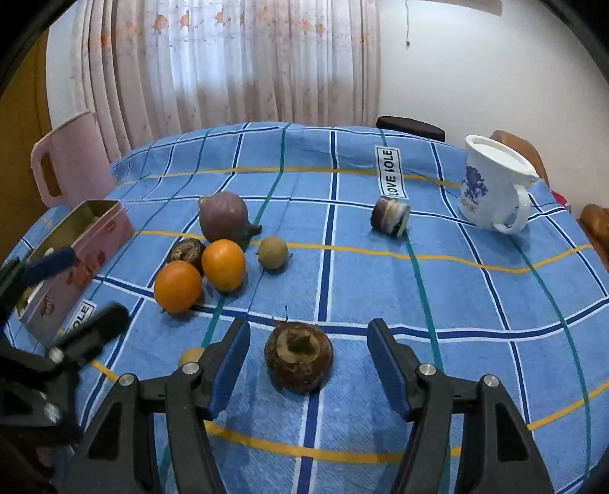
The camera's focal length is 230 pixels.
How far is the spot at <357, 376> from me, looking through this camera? 12.2 centimetres
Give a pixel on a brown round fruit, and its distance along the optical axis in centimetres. <299, 355>, 11.3 centimetres
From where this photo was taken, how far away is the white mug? 18.8 centimetres
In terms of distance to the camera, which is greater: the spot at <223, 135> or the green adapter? Green adapter not found
